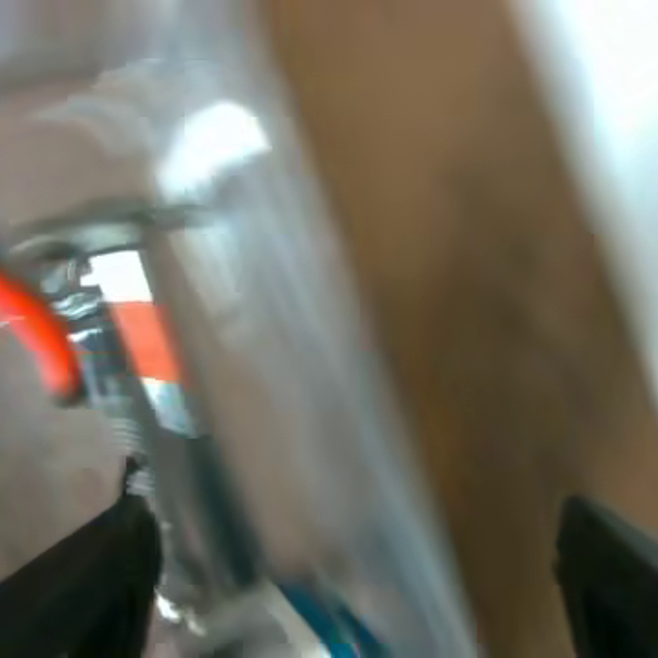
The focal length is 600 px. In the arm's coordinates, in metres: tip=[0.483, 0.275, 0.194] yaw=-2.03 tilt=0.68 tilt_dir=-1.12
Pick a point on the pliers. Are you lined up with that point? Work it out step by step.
Pliers: pixel (6, 300)
Spot straight below the gripper: (163, 437)
Gap right in the picture ≈ -0.066 m
Gap up in the picture ≈ 0.060 m
Picture right, in the arm's axes = (cos(yaw), sin(yaw)) = (cos(-2.03), sin(-2.03)) = (-0.443, -0.896)
Picture up, in the arm's axes = (-sin(yaw), cos(yaw)) = (0.896, -0.443)
Move = gap right * picture right + gap up * picture up = -0.066 * (-0.443, -0.896) + 0.060 * (0.896, -0.443) = (0.083, 0.033) m
New position = tip + move = (0.483, 0.275) + (0.083, 0.033) = (0.566, 0.308) m
Length of the move = sqrt(0.083^2 + 0.033^2) = 0.089 m
Lined up (within 0.02 m)? 0.089 >= 0.02, so no
